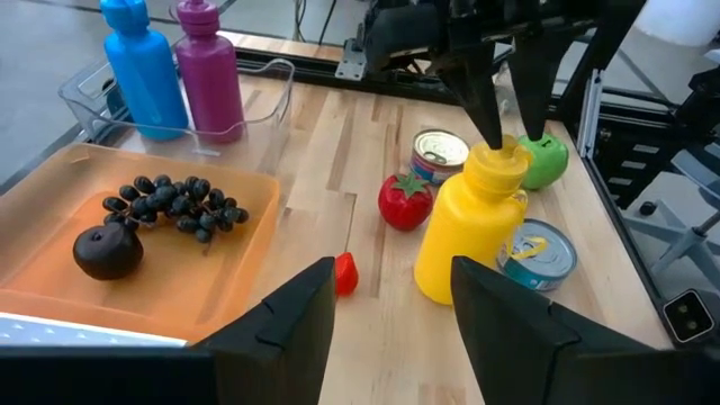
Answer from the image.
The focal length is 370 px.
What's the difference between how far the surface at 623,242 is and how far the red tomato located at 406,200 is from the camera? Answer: 6.4 centimeters
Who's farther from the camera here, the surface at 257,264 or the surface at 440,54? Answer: the surface at 257,264
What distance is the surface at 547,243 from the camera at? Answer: 42.8 centimeters
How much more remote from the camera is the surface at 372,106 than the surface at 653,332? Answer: 27.2 centimeters
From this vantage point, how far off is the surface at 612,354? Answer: 4.9 centimeters
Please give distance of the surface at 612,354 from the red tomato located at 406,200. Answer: 37.3 centimeters
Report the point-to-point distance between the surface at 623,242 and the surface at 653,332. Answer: 13.2 centimeters
